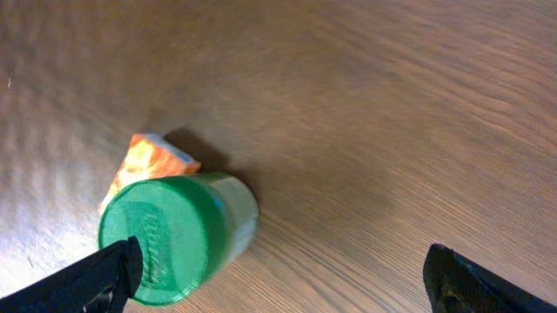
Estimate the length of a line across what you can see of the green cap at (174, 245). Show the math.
Real size ≈ 6.2 cm
Opposite edges: (133, 183), (200, 284)
Size in pixels = √((200 - 133)² + (284 - 183)²) = 121 px
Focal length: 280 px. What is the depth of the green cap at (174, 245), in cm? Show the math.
Depth = focal length · real size / size in pixels = 280 · 6.2 / 121 = 14.3 cm
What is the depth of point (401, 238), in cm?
19.5
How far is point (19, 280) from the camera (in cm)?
27.7
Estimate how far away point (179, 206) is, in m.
0.141
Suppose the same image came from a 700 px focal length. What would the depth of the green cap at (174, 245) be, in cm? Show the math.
Depth = focal length · real size / size in pixels = 700 · 6.2 / 121 = 35.9 cm
